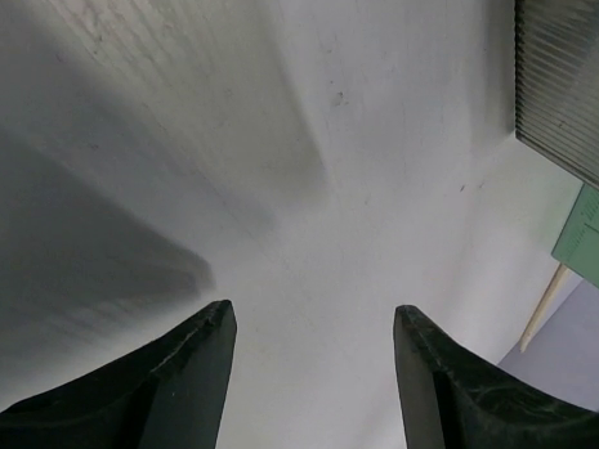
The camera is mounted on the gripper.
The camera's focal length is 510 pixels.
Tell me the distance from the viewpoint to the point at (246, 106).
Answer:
Approx. 12.4 centimetres
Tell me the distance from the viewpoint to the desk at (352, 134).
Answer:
Approx. 15.9 centimetres
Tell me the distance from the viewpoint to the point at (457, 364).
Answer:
Approx. 9.1 centimetres
